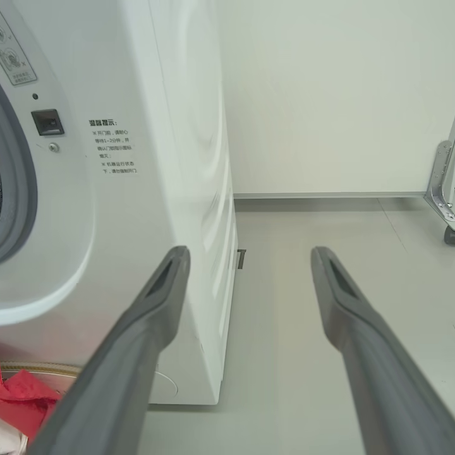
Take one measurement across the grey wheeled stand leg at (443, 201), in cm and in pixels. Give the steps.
Actual size: about 25.3 cm
Edges: (435, 156), (452, 244)
Size in pixels = sqrt((452 - 435)^2 + (244 - 156)^2) = 90 px
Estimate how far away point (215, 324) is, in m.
0.504
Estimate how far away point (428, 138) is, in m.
0.816
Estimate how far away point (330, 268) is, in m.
0.100
